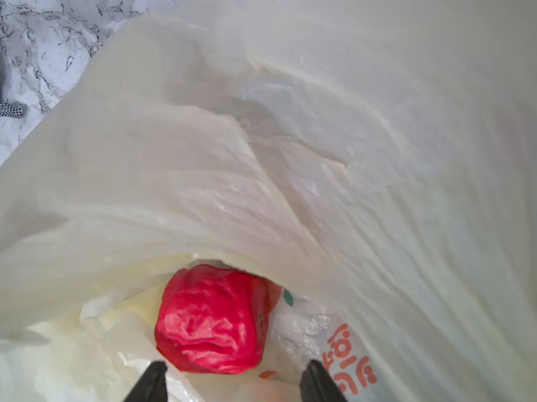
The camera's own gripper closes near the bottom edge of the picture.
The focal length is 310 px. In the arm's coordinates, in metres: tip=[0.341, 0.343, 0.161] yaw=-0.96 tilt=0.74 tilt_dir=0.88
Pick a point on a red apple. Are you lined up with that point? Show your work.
Red apple: at (209, 319)
Going straight down, the gripper lands at: (283, 330)
Gap right in the picture ≈ -0.035 m
Gap up in the picture ≈ 0.011 m
Picture right, in the arm's axes = (cos(yaw), sin(yaw)) = (cos(-0.96), sin(-0.96)) = (0.574, -0.819)
Picture up, in the arm's axes = (-sin(yaw), cos(yaw)) = (0.819, 0.574)
Move = gap right · picture right + gap up · picture up = -0.035 · (0.574, -0.819) + 0.011 · (0.819, 0.574) = (-0.011, 0.035) m
Goal = tip + move = (0.341, 0.343) + (-0.011, 0.035) = (0.330, 0.378) m
Distance to move = √((-0.011)² + 0.035²) = 0.037 m
Lined up (within 0.02 m)? 0.037 ≥ 0.02, so no
